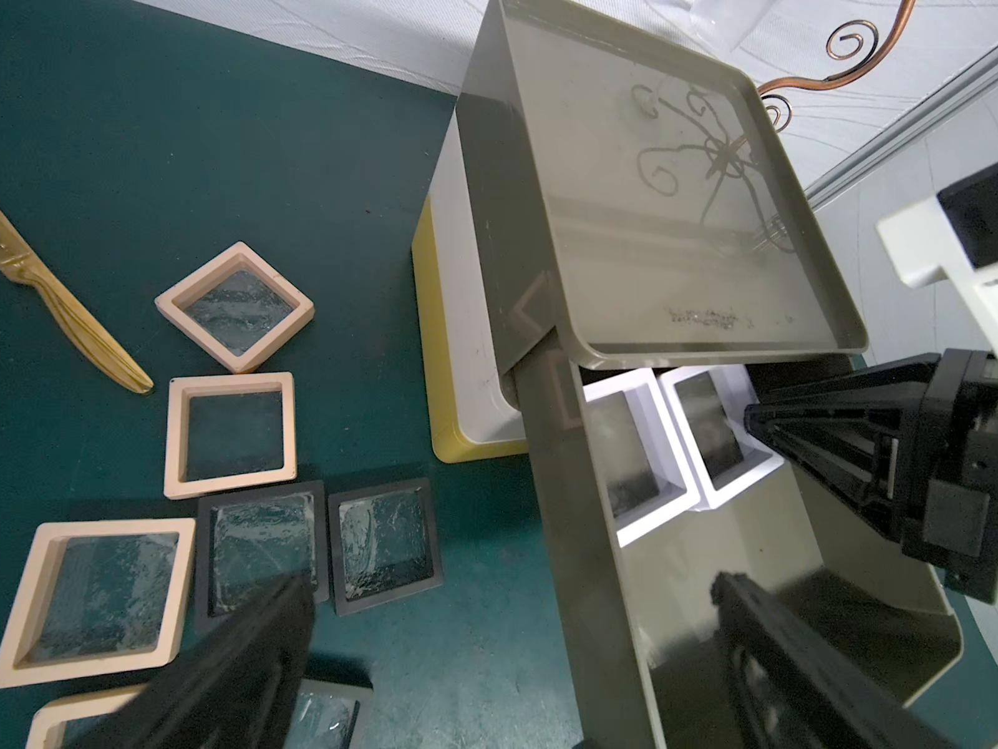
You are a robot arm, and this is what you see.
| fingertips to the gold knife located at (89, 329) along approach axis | 18.4cm. |
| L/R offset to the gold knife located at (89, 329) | Left 27.0cm. |
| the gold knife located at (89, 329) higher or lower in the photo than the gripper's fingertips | Higher. |
